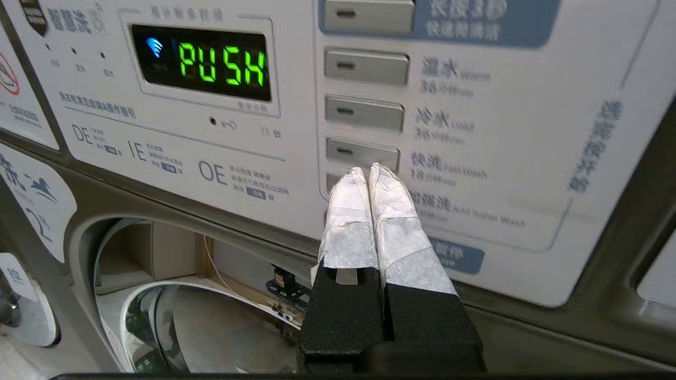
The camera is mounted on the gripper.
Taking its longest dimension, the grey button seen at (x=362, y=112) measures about 0.031 m.
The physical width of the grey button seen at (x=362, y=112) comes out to 0.010 m.
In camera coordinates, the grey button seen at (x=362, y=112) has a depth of 0.129 m.
